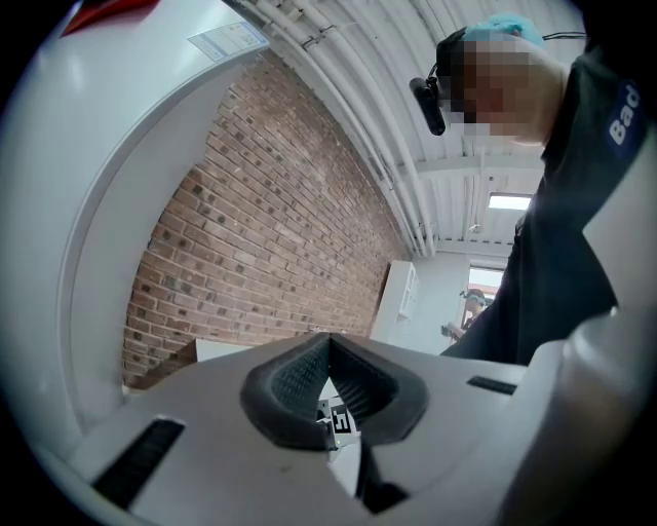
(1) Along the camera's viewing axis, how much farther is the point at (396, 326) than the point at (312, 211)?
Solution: ~0.98 metres
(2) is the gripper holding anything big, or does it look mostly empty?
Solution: It isn't holding anything big; there's just a small white piece with a black marking visible through the gap between the black pads.
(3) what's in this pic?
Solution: A tilted fisheye view from a gripper with black textured pads, with a brick wall behind it and a person in dark clothing on the right.
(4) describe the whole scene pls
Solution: This is a tilted wide-angle view inside a room with a reddish-brown brick wall and a white ceiling with exposed pipes. A person with a blurred face, a blue head covering and a dark top with white lettering on the sleeve is on the right, and someone else seems to be in the background near a bright window. Pale gripper parts with black pads fill the bottom, and a big smooth white curved surface is on the left.
